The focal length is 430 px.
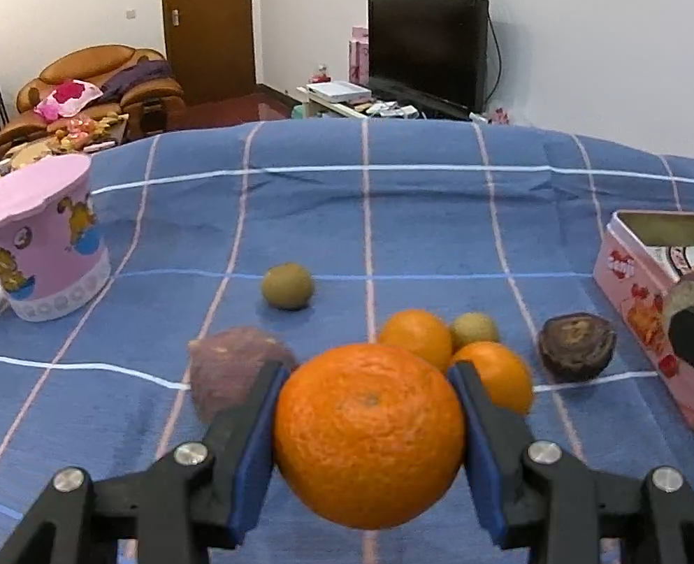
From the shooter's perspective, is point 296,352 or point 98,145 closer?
point 296,352

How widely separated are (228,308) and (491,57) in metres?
1.615

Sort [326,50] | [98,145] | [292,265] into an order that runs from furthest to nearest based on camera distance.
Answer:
[326,50] → [98,145] → [292,265]

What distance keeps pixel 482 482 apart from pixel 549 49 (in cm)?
156.0

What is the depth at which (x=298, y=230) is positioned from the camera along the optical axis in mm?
294

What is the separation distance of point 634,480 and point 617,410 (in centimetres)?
13.3

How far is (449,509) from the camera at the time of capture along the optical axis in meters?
0.145

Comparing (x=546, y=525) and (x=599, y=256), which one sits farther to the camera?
(x=599, y=256)

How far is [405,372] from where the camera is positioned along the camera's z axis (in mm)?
94

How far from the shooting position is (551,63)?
1.221 m

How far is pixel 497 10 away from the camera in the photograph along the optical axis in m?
1.332

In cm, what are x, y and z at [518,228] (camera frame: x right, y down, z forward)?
(12.3, -3.8, 28.8)

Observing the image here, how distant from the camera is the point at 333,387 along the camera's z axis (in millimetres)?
92

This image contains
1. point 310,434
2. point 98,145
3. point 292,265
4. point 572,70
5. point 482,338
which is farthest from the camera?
point 98,145

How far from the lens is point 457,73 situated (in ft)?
4.803

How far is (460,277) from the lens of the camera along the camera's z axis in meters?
0.264

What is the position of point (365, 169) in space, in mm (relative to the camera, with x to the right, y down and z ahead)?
(13, -82, 304)

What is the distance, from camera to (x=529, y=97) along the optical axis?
1.366m

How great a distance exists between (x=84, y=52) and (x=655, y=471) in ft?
13.516

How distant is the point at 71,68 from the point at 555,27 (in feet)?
11.723

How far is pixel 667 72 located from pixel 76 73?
12.745 ft

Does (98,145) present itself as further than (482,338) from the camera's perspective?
Yes

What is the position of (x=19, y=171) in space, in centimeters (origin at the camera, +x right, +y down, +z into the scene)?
(-23.8, -7.6, 23.5)
